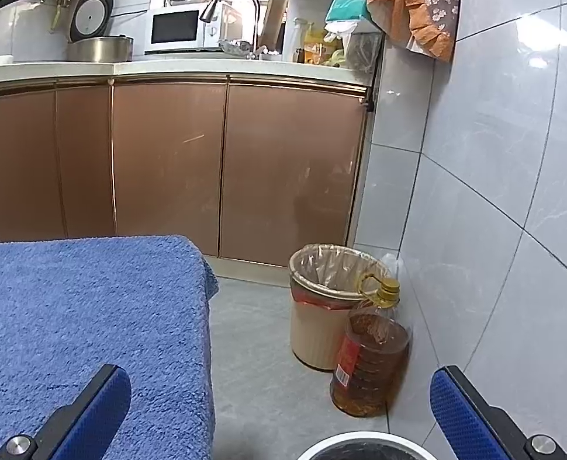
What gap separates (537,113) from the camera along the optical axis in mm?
347

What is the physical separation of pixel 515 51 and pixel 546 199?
23.9cm

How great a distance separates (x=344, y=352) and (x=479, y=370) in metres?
0.39

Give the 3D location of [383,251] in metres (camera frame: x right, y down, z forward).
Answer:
(0.295, 0.060, 1.036)

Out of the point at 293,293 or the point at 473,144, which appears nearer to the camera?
the point at 473,144

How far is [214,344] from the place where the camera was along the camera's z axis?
0.99m

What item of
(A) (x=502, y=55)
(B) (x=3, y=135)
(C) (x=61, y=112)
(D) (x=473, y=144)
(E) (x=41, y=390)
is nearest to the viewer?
(E) (x=41, y=390)

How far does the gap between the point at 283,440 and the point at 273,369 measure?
0.777 ft

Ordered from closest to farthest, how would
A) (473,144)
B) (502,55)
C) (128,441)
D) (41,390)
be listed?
(128,441)
(41,390)
(502,55)
(473,144)

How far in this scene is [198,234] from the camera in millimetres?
1284

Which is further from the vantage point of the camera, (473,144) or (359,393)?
(359,393)

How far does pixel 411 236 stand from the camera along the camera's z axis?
91.6 cm

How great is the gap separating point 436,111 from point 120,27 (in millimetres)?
1617

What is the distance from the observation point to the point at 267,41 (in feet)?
4.92

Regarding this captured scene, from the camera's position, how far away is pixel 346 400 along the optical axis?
0.79 m

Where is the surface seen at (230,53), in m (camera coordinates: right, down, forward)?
(-0.237, -0.801, 1.474)

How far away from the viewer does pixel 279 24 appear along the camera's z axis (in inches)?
58.04

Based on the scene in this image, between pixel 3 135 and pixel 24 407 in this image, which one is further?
pixel 3 135

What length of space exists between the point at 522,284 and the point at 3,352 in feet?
1.90

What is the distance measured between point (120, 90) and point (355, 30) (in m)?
0.82

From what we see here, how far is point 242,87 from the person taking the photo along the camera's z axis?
107.7 cm

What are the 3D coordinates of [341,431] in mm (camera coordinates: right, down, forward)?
(139, 472, 742)

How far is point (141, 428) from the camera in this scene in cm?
22.8
